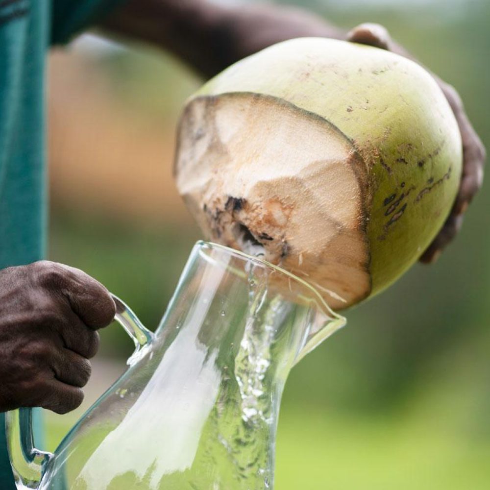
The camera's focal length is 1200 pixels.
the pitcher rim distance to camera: 754 mm
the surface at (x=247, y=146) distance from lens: 830 mm
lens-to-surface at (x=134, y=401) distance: 752 mm
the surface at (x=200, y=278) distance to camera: 775 mm
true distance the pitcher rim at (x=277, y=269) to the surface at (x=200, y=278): 54 mm
